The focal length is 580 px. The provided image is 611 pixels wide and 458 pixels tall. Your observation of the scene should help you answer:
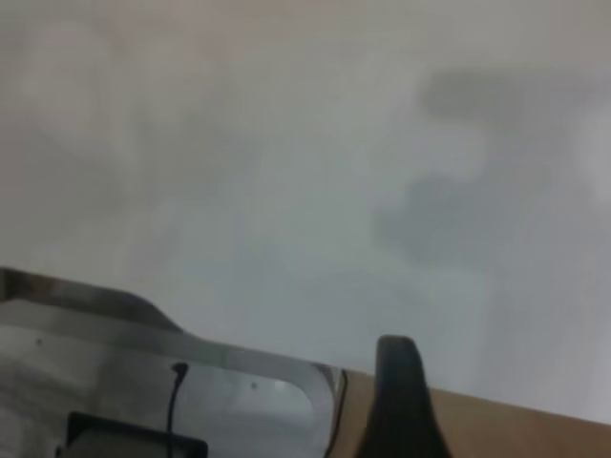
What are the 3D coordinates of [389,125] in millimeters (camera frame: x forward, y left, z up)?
(377, -57, 70)

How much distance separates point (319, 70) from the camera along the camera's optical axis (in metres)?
0.375

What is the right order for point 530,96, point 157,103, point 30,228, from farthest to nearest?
point 30,228
point 157,103
point 530,96

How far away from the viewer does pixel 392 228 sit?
1.281 ft

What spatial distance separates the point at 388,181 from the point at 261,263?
105 mm

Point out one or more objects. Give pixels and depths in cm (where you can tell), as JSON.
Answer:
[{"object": "thin black cable", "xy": [173, 398]}, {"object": "tan strip", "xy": [516, 426]}, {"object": "worktop", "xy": [240, 143], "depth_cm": 39.2}]

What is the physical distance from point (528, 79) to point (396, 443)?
0.327m

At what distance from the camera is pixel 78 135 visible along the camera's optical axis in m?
0.406

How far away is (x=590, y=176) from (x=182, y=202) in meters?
0.267

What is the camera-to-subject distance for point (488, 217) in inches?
14.98

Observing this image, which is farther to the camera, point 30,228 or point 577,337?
point 30,228

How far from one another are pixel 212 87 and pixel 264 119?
0.041 m

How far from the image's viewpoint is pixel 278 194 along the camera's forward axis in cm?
39.6

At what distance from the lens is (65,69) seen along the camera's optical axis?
397 mm

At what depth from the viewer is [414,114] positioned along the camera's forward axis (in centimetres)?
37.3

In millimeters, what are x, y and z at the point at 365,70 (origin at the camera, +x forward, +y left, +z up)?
(371, -41, 105)

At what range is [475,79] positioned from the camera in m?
0.364

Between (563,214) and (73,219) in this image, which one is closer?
(563,214)
